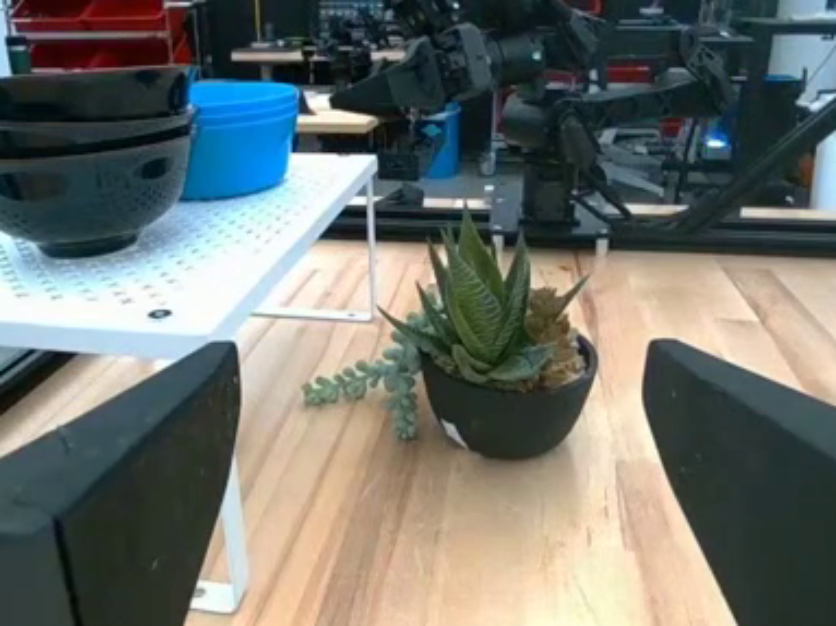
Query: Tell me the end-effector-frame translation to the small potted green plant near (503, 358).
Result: 0.05 meters to the right, then 0.13 meters down, then 0.24 meters forward
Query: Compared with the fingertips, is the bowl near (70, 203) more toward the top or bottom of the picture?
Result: top
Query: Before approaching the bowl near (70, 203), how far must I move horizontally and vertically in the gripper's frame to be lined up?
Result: 0.15 meters to the left, then 0.03 meters down
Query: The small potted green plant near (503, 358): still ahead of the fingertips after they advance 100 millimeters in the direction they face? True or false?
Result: true
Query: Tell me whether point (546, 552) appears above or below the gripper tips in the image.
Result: below
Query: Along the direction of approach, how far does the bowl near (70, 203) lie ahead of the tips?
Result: 0.20 meters
